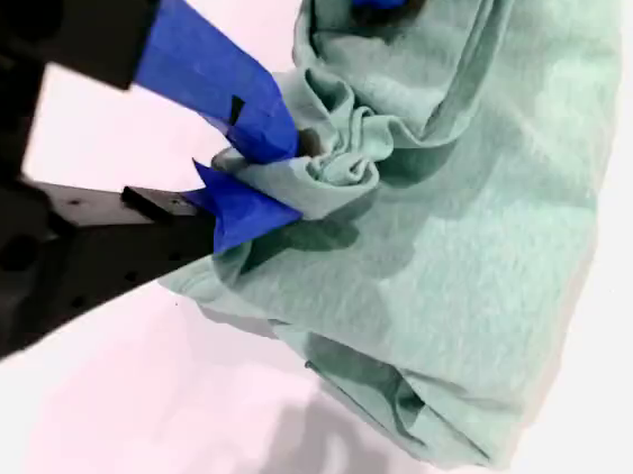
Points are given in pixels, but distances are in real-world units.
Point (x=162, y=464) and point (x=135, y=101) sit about 19.5 cm from each other.
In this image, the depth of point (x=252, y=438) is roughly 19.3 cm.
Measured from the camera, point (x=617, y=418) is 12.8 cm away.
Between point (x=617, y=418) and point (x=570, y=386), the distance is 1.3 cm.
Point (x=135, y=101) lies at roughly 26.4 cm from the camera.
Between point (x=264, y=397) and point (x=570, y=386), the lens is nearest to point (x=570, y=386).
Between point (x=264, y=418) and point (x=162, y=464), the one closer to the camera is point (x=264, y=418).
